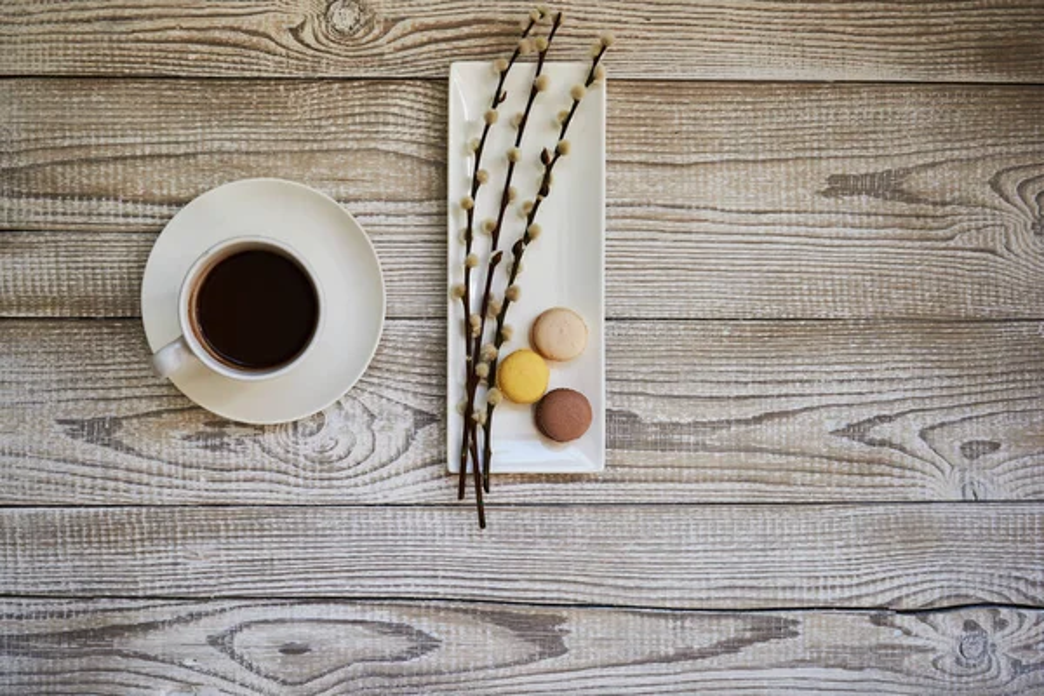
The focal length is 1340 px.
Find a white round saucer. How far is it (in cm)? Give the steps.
Pixel: (333, 274)
Endpoints: (211, 190), (336, 399)
Size in pixels = sqrt((336 - 211)^2 + (399 - 190)^2) = 244 px
Physical size ≈ 15.2 cm
Depth = focal length * physical size / size in pixels = 1340 * 15.2 / 244 = 83.5 cm
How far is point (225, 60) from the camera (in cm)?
86.2
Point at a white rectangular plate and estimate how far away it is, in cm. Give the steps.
Pixel: (545, 258)
Endpoints: (528, 63), (545, 470)
Size in pixels = sqrt((545 - 528)^2 + (470 - 63)^2) = 407 px
Physical size ≈ 25.8 cm
Depth = focal length * physical size / size in pixels = 1340 * 25.8 / 407 = 84.9 cm
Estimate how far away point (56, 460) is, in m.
0.864
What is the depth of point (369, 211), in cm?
86.1
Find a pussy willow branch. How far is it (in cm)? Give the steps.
Pixel: (468, 249)
Endpoints: (479, 524), (531, 16)
Size in pixels = sqrt((531 - 479)^2 + (524 - 16)^2) = 511 px
Physical size ≈ 32.2 cm
Depth = focal length * physical size / size in pixels = 1340 * 32.2 / 511 = 84.4 cm
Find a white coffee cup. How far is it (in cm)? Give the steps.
Pixel: (192, 327)
Endpoints: (160, 376), (296, 251)
Size in pixels = sqrt((296 - 160)^2 + (376 - 251)^2) = 185 px
Physical size ≈ 11.0 cm
Depth = focal length * physical size / size in pixels = 1340 * 11.0 / 185 = 79.7 cm
